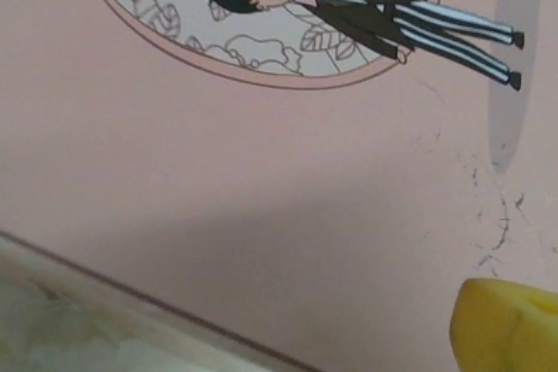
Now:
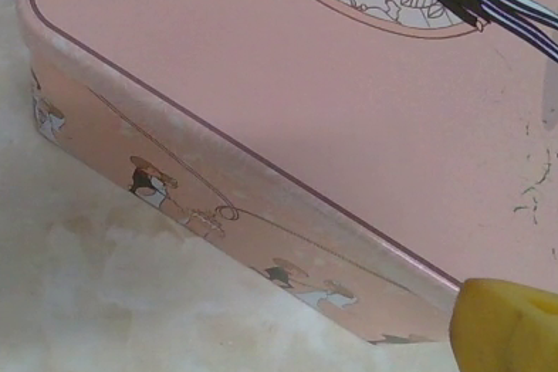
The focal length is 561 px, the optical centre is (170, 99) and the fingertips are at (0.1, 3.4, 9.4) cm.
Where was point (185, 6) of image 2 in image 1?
[30, 109]
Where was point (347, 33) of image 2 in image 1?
[236, 101]
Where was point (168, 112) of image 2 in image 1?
[14, 254]
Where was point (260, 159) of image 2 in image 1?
[136, 292]
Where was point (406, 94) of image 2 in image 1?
[318, 165]
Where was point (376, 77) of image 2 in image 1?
[278, 151]
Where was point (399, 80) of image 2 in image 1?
[307, 148]
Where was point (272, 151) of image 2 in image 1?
[150, 279]
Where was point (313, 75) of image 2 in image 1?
[197, 166]
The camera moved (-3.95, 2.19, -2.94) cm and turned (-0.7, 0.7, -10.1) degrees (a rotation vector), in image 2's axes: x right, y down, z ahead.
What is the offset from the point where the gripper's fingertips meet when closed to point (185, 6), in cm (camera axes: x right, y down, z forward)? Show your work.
Match in image 1: (30, 109)
Lens distortion: small
With the camera's turn undone = (30, 109) rotated by (0.7, -0.7, 10.1) degrees = (24, 77)
Disparity in x = 24 - 185 = -161 px
Pixels from centre = 24 - 170 = -146 px
Depth = (focal length × move right - pixels from centre × move ahead) / disparity = (561 × (-3.95) - (-146) × (-2.94)) / (-161) = (-2215.95 - 429.24) / (-161) = -2645.19 / (-161) = 16.4 cm
Right of the camera = (x - centre x) × depth / focal length = (185 - 170) × 16.4 / 561 = 0.4 cm
Down from the camera = (y - centre y) × depth / focal length = (6 - 99) × 16.4 / 561 = -2.7 cm
From the fingertips = (right, down, depth) - fingertips = (0.4, -2.7, 16.4) - (0.1, 3.4, 9.4) = (0.3, -6.1, 7.0) cm
Between the fingers? no
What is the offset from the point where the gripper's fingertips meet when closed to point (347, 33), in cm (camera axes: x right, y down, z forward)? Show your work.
Match in image 1: (236, 101)
Lens distortion: small
With the camera's turn undone = (236, 101) rotated by (0.7, -0.7, 10.1) degrees = (228, 105)
Disparity in x = 228 - 347 = -119 px
Pixels from centre = 228 - 170 = 58 px
Depth = (focal length × move right - pixels from centre × move ahead) / disparity = (561 × (-3.95) - 58 × (-2.94)) / (-119) = (-2215.95 - (-170.52)) / (-119) = -2045.43 / (-119) = 17.2 cm
Right of the camera = (x - centre x) × depth / focal length = (347 - 170) × 17.2 / 561 = 5.4 cm
Down from the camera = (y - centre y) × depth / focal length = (33 - 99) × 17.2 / 561 = -2.0 cm
From the fingertips = (right, down, depth) - fingertips = (5.4, -2.0, 17.2) - (0.1, 3.4, 9.4) = (5.3, -5.4, 7.8) cm
Between the fingers? no
